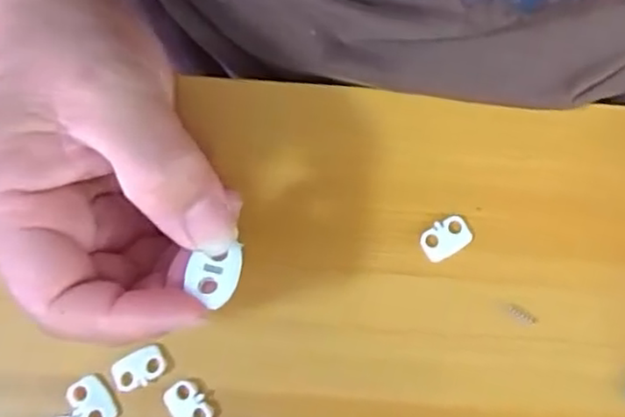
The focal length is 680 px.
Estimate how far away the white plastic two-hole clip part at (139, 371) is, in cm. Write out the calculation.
Opposite edges: (112, 383), (165, 356)
Physical size ≈ 2.1 cm
Size in the image = sqrt((165 - 112)^2 + (383 - 356)^2) = 59 px
Depth = focal length * physical size / size in the image = 680 * 2.1 / 59 = 24.2 cm
